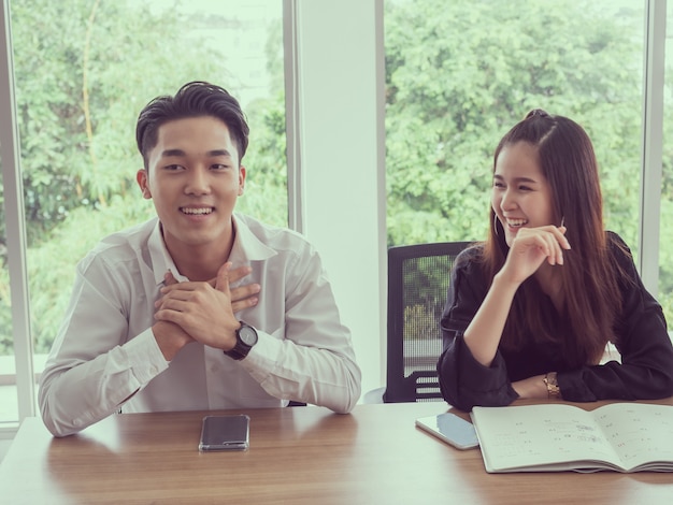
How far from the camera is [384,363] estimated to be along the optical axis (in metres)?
3.07

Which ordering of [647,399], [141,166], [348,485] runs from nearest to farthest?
[348,485] → [647,399] → [141,166]

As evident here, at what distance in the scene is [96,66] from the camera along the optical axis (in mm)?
2947

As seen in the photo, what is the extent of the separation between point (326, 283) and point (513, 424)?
59 cm

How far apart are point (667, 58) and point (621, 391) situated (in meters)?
1.92

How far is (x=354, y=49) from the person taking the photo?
296 cm

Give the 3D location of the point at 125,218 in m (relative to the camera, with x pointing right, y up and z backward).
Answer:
(-0.84, 0.13, -3.04)

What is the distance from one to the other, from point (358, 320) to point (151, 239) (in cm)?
140

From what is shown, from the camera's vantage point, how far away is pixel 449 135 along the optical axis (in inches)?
122

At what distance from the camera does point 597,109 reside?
3109mm

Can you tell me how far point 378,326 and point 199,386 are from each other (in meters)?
1.35

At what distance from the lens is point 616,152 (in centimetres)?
313

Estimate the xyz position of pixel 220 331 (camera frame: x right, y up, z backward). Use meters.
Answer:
(-0.24, -0.16, -1.59)

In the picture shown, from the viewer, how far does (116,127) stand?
9.78 feet

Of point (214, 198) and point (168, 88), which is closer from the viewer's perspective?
point (214, 198)

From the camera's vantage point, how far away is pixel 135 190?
3021mm

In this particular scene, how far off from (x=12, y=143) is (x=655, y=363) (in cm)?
240

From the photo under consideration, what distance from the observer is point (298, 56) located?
297cm

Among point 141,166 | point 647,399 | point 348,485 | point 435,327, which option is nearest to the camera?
point 348,485

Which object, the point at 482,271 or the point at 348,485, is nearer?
the point at 348,485

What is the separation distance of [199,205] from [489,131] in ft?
5.60

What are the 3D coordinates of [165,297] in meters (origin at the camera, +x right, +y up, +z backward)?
(-0.37, -0.10, -1.64)
